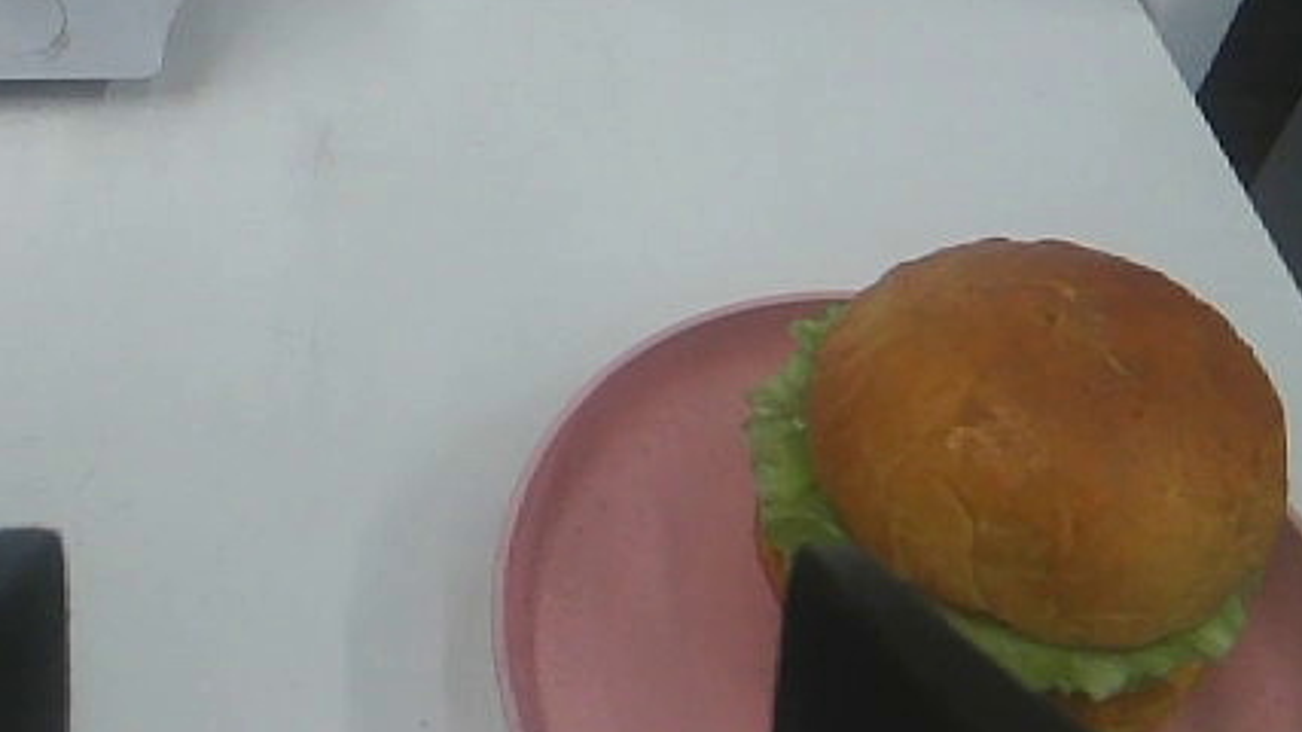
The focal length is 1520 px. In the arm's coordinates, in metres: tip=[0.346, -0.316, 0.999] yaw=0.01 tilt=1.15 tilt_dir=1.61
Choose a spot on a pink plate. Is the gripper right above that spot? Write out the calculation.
Pink plate: at (605, 623)
Where the gripper would land: below the image
Gap right in the image ≈ 0.031 m
Gap up in the image ≈ 0.130 m
Image right, in the arm's axes = (cos(yaw), sin(yaw)) = (cos(0.01), sin(0.01)) = (1.000, 0.010)
Image up, in the arm's axes = (-sin(yaw), cos(yaw)) = (-0.010, 1.000)
Move = gap right × image right + gap up × image up = 0.031 × (1.000, 0.010) + 0.130 × (-0.010, 1.000) = (0.030, 0.130) m
Target = tip + move = (0.346, -0.316) + (0.030, 0.130) = (0.376, -0.186) m
Length of the move = √(0.030² + 0.130²) = 0.133 m
Lined up (within 0.02 m)? 0.133 ≥ 0.02, so no
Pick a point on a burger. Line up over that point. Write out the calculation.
Burger: at (1047, 440)
Where the gripper would land: below the image
Gap right in the image ≈ 0.115 m
Gap up in the image ≈ 0.121 m
Image right, in the arm's axes = (cos(yaw), sin(yaw)) = (cos(0.01), sin(0.01)) = (1.000, 0.010)
Image up, in the arm's axes = (-sin(yaw), cos(yaw)) = (-0.010, 1.000)
Move = gap right × image right + gap up × image up = 0.115 × (1.000, 0.010) + 0.121 × (-0.010, 1.000) = (0.114, 0.122) m
Target = tip + move = (0.346, -0.316) + (0.114, 0.122) = (0.460, -0.194) m
Length of the move = √(0.114² + 0.122²) = 0.167 m
Already lined up (within 0.02 m)? 0.167 ≥ 0.02, so no
